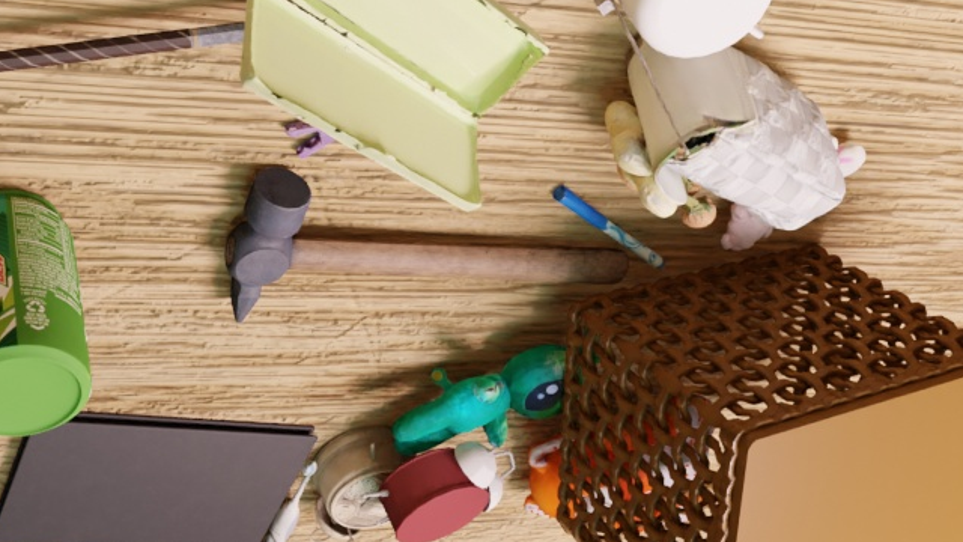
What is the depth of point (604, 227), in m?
1.06
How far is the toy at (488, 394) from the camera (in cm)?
112.6
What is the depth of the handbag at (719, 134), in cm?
96.3
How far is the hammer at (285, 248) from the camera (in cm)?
101.8
